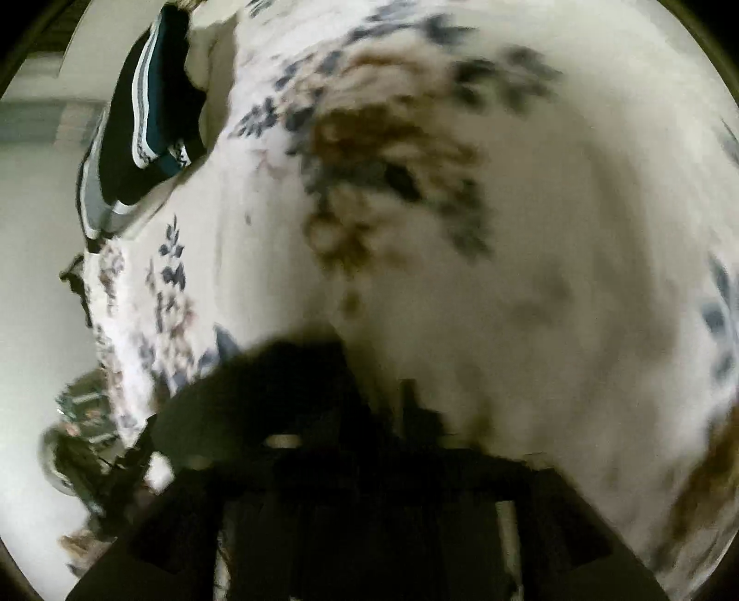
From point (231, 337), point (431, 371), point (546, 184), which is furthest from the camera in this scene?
point (231, 337)

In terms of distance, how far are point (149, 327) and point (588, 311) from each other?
0.404 metres

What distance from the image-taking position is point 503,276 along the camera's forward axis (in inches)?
4.40

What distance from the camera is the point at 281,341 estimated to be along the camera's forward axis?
170 mm

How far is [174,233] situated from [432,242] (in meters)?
0.244

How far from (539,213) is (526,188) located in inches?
0.48

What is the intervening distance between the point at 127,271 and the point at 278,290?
1.091ft

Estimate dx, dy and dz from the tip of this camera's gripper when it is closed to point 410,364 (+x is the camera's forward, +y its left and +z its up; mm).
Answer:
(6, -20, 12)

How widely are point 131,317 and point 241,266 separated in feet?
0.948

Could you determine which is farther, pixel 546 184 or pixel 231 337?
pixel 231 337

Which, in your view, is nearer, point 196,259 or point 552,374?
point 552,374

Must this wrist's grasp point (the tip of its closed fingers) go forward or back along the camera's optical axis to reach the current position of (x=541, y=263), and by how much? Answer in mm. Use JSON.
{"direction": "back", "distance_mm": 26}

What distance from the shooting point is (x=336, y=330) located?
0.497 feet

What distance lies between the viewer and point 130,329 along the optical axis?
0.316 m

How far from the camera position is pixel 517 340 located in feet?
0.368

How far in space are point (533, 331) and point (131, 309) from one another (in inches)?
18.00

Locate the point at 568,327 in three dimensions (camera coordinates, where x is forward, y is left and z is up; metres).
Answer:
(0.100, -0.088, -0.006)

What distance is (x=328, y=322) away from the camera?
0.503ft

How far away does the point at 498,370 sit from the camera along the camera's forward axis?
0.386 ft

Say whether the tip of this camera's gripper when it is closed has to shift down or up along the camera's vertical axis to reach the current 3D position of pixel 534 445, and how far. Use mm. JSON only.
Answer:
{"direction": "down", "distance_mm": 29}

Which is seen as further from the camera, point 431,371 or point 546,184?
point 431,371

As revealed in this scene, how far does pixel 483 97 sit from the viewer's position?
0.098 metres

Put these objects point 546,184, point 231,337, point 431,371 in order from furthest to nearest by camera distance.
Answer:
1. point 231,337
2. point 431,371
3. point 546,184

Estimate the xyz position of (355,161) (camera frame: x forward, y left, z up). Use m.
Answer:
(0.134, 0.006, 0.081)

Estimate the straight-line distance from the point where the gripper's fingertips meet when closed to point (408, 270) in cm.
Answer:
6.0

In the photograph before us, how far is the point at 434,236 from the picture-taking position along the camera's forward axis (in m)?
0.123

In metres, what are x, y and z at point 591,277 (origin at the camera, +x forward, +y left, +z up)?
(0.092, -0.097, 0.016)
